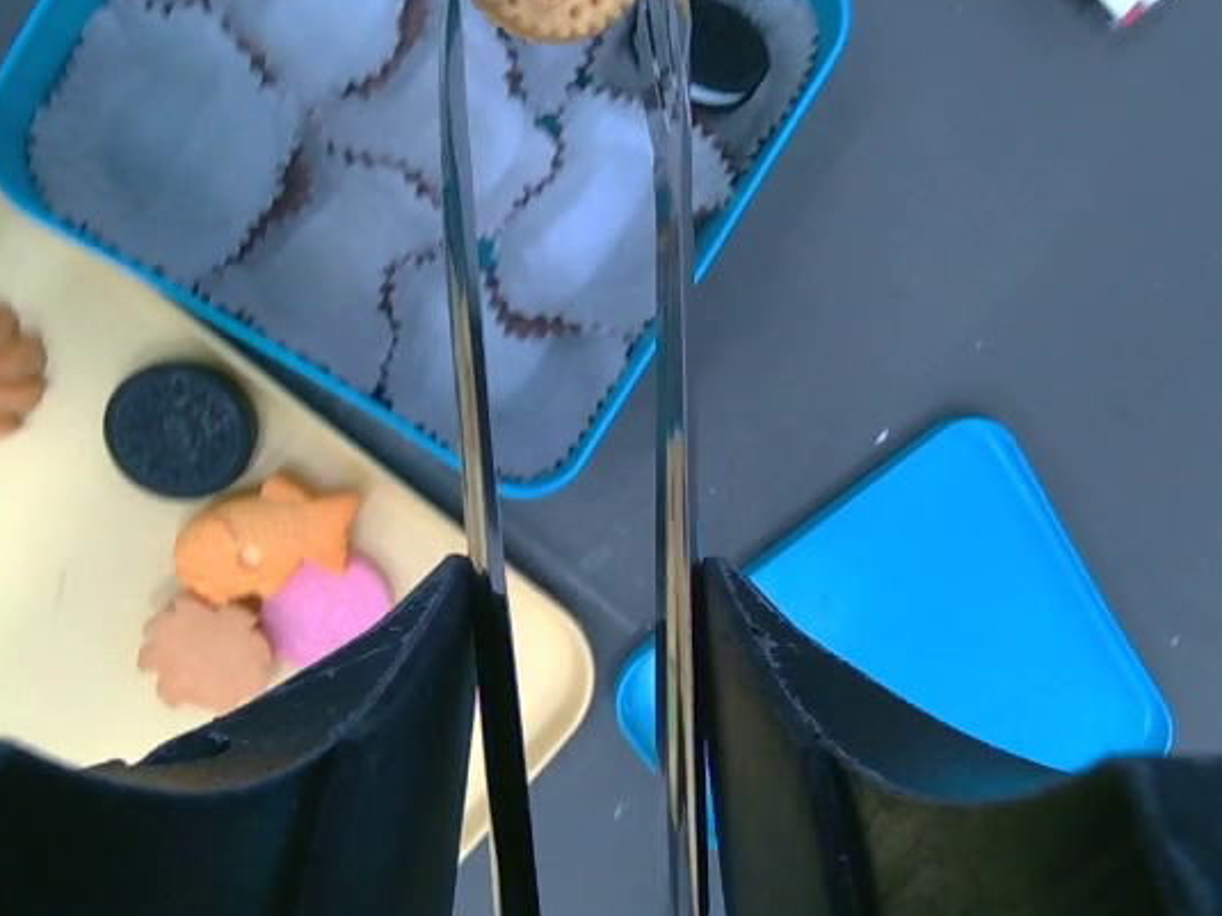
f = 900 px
Which direction of camera yaw, left or right, would bring the black cookie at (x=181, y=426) closer to the middle of the image?
A: left B: right
-> A
On which side should I place a label so it stays clear of the yellow tray at (x=44, y=551), left or right?
A: right B: left
-> A
Dragging the black cookie to the left in the image: toward the centre or away from the centre?
A: away from the centre B: toward the centre
-> A
